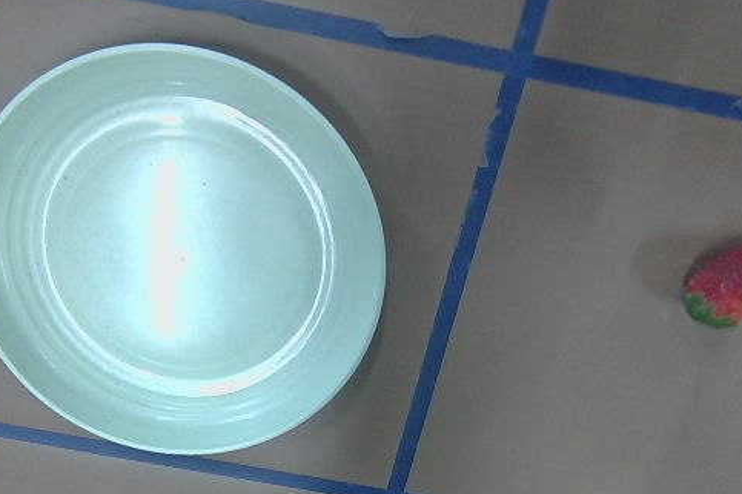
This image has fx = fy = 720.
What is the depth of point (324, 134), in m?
0.310
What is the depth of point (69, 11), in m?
0.313
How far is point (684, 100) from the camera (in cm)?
31.9
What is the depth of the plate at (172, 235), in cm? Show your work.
Real size: about 19.8 cm
Edge pixels: (172, 45), (172, 451)
Size in pixels = 451 - 45 = 406 px
Depth = focal length * real size / size in pixels = 720 * 19.8 / 406 = 35.1 cm
